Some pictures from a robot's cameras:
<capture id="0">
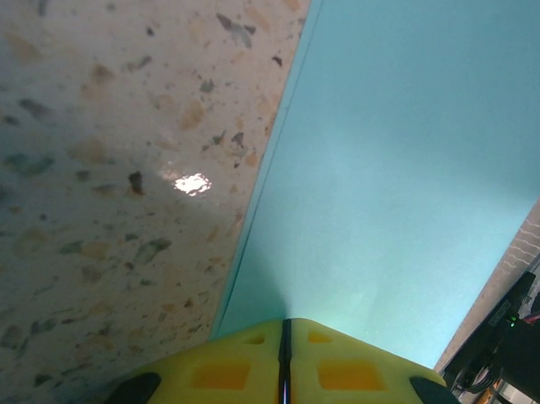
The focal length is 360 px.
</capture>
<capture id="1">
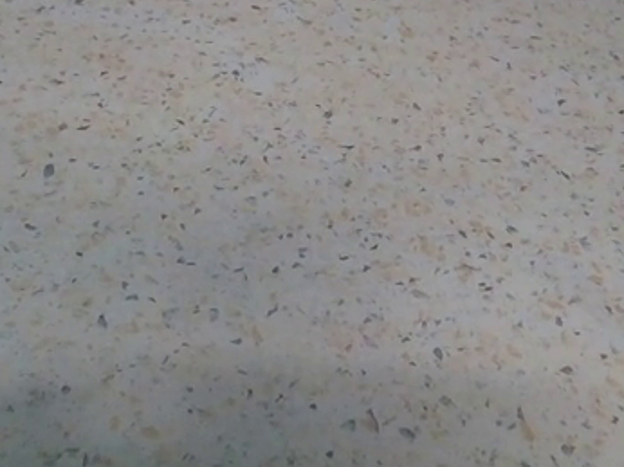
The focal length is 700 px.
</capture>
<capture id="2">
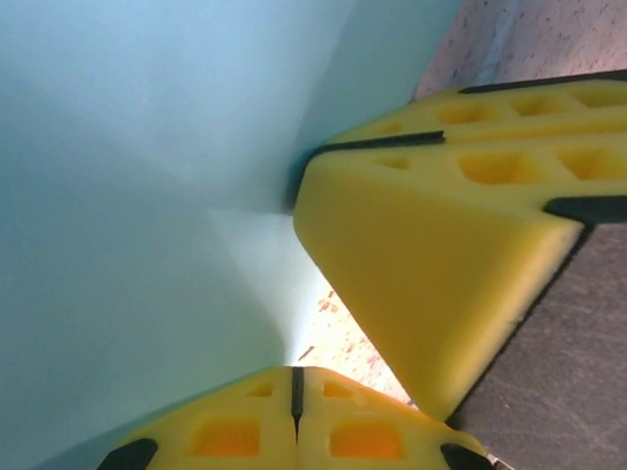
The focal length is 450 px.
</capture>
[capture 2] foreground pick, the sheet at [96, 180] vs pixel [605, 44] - The sheet at [96, 180]
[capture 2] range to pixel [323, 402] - 7.5 cm
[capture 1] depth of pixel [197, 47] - 26.2 cm
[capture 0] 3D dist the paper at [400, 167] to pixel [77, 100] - 8.3 cm
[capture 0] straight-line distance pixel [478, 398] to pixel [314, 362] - 39.4 cm
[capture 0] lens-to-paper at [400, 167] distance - 10.0 cm
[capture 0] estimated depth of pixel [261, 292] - 8.1 cm
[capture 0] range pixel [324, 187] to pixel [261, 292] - 2.8 cm
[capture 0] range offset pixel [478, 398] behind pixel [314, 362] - 29.0 cm
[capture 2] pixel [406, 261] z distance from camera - 6.2 cm
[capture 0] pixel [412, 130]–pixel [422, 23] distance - 2.7 cm
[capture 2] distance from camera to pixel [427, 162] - 6.5 cm
